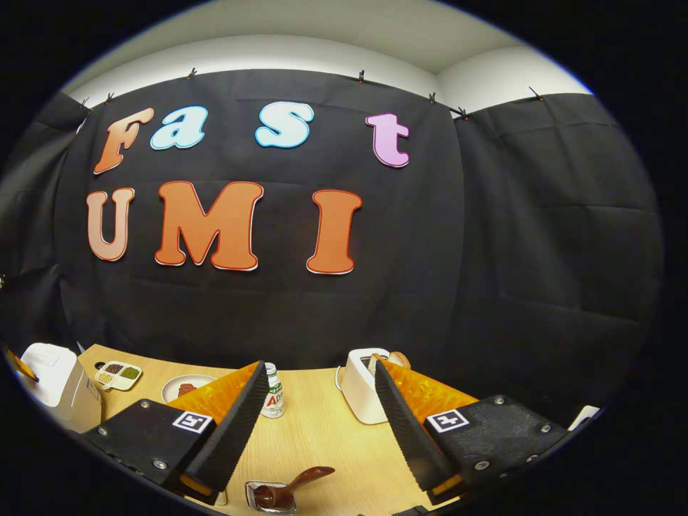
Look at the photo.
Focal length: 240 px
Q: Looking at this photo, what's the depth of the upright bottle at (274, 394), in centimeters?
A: 41.9
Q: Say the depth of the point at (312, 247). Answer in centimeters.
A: 72.4
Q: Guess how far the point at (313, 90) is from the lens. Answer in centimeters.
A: 65.9
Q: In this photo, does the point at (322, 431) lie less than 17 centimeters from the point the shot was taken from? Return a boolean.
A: False
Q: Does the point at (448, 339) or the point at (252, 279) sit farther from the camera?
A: point at (448, 339)
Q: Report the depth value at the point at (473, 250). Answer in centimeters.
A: 86.8
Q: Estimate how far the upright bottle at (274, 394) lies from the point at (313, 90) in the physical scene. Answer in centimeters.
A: 112.0
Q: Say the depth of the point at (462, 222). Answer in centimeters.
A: 89.9
